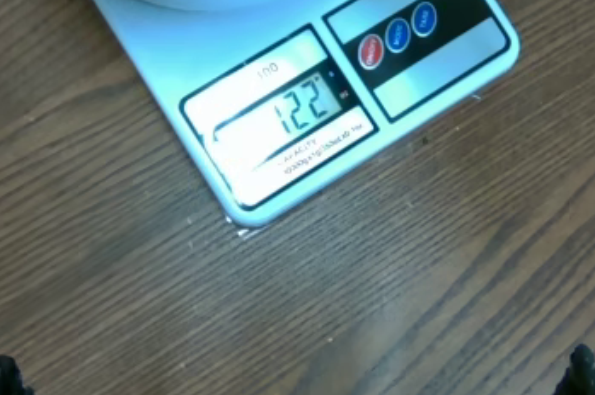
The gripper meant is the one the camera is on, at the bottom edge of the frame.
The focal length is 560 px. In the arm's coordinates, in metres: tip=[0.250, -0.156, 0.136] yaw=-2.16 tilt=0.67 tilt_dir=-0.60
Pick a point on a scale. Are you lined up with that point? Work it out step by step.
Scale: at (302, 58)
Where the gripper would land if lowered vertically: (292, 344)
Gap right in the picture ~ 0.002 m
Gap up in the picture ~ 0.119 m
Picture right, in the arm's axes = (cos(yaw), sin(yaw)) = (cos(-2.16), sin(-2.16)) = (-0.556, -0.831)
Picture up, in the arm's axes = (-sin(yaw), cos(yaw)) = (0.831, -0.556)
Move = gap right * picture right + gap up * picture up = 0.002 * (-0.556, -0.831) + 0.119 * (0.831, -0.556) = (0.098, -0.068) m
Target = tip + move = (0.250, -0.156) + (0.098, -0.068) = (0.348, -0.224) m
Distance to move = sqrt(0.098**2 + (-0.068)**2) = 0.119 m
Lined up (within 0.02 m)? 0.119 >= 0.02, so no
